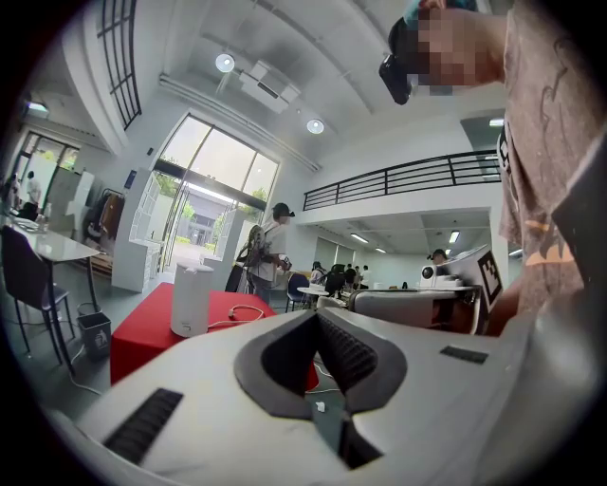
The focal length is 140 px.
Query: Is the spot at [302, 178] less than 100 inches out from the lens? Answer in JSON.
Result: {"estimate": false}
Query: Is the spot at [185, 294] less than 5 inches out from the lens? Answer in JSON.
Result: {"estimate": false}
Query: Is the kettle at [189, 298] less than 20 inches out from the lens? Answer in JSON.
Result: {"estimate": true}
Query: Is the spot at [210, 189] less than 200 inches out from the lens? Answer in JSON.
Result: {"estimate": true}
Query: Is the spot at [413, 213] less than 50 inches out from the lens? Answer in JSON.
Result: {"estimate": false}
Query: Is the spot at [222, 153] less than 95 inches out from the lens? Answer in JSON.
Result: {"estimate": false}
